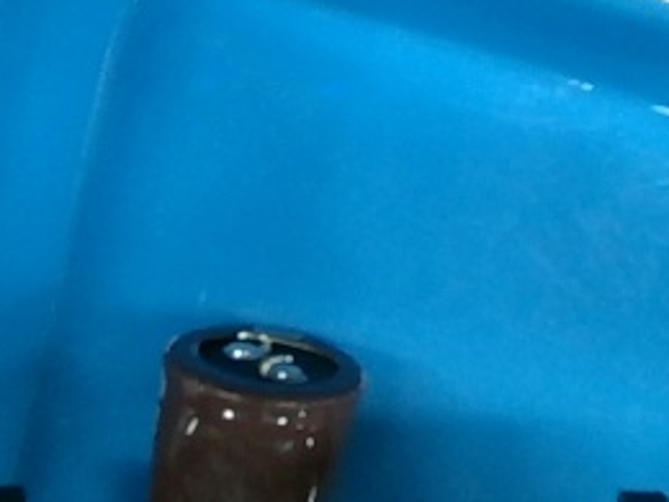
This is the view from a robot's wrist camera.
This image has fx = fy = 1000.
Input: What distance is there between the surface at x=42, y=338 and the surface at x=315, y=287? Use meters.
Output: 0.04 meters
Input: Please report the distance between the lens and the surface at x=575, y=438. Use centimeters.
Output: 17 centimeters
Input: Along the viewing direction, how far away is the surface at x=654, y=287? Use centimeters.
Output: 16 centimeters
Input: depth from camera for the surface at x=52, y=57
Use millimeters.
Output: 143 millimeters
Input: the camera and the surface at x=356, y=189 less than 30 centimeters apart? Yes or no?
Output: Yes
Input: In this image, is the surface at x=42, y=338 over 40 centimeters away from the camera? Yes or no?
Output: No
